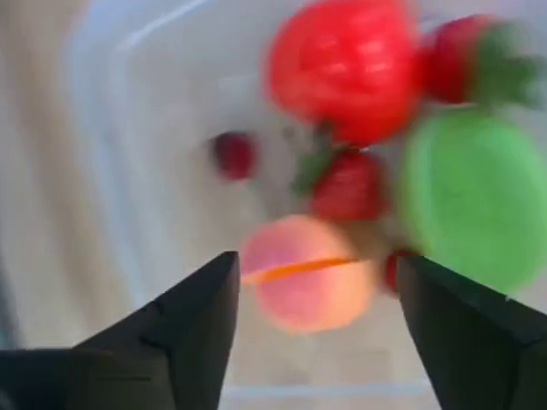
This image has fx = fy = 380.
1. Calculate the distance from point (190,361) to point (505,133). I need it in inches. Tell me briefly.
Straight-line distance, point (190,361) to point (505,133): 4.5 in.
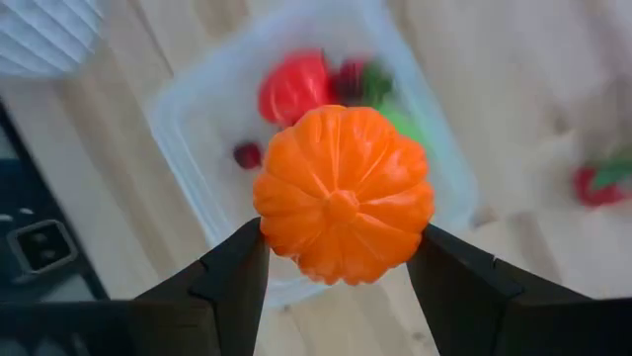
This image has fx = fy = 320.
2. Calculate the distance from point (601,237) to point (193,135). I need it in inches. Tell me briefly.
Straight-line distance, point (601,237) to point (193,135): 13.2 in.
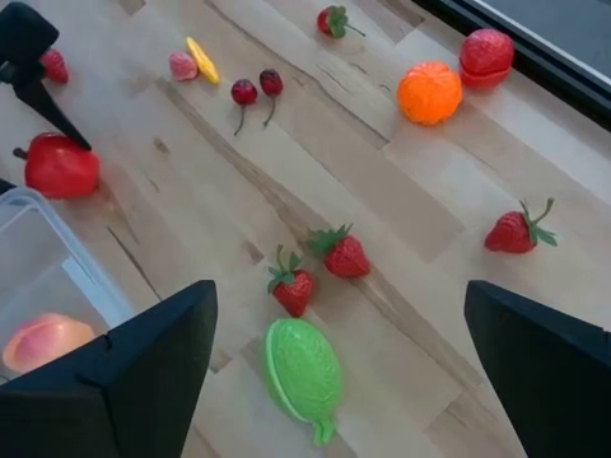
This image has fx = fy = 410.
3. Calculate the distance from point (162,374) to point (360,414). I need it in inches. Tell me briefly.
Straight-line distance, point (162,374) to point (360,414): 9.8 in.
